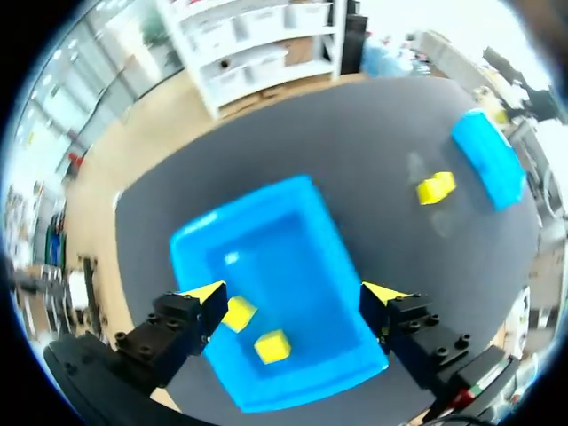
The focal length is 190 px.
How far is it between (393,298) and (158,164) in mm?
419

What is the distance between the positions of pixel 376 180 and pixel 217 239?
0.797 feet

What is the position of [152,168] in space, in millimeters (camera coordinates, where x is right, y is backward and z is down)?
(-291, -298, -101)

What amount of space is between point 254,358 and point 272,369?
3.0 cm

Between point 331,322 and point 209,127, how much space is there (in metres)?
1.512

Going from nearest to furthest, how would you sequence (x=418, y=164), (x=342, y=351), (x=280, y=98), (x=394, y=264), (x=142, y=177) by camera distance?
(x=342, y=351)
(x=394, y=264)
(x=418, y=164)
(x=142, y=177)
(x=280, y=98)

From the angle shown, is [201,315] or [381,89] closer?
[201,315]

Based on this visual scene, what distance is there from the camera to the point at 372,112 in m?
0.306

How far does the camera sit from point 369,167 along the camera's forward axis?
26.9 cm

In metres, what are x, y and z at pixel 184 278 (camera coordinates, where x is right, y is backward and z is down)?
(-0.117, -0.170, 0.066)

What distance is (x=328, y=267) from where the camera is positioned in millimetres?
223

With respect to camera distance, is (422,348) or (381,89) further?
(381,89)

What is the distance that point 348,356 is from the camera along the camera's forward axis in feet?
0.623

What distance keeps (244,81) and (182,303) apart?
4.869 feet

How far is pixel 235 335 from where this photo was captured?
20.5cm

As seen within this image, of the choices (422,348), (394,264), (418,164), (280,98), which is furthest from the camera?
(280,98)

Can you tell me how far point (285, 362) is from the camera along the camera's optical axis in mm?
193

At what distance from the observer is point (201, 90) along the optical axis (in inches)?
39.46

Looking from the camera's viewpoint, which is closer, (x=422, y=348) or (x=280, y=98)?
(x=422, y=348)

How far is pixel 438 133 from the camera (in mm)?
289

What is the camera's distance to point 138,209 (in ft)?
0.882

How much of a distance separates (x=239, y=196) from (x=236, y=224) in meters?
0.064

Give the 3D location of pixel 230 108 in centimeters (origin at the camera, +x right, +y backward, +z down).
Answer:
(-49.6, -125.0, -86.1)
